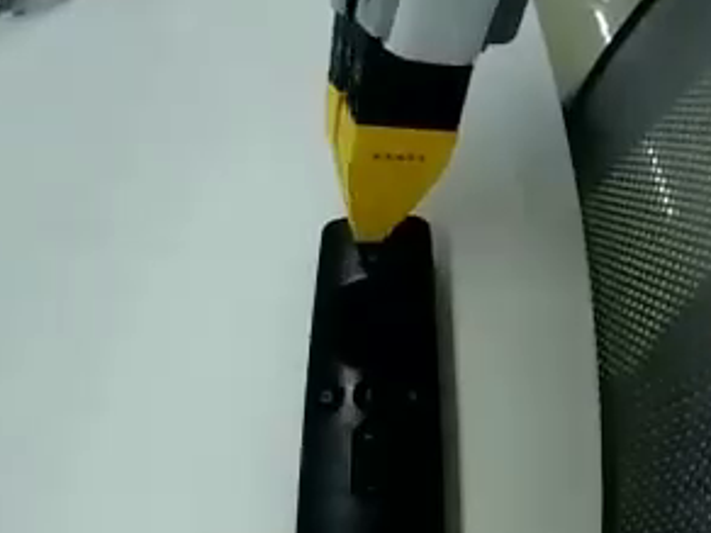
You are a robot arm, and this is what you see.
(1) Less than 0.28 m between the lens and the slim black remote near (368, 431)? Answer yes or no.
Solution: Yes
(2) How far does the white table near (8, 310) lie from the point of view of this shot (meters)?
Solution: 0.175 m
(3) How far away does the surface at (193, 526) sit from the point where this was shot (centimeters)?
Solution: 12.4 cm
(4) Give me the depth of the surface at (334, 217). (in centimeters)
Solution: 19.3 cm
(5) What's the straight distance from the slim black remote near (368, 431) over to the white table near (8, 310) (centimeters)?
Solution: 15.7 cm
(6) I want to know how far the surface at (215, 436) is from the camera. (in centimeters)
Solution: 14.1 cm
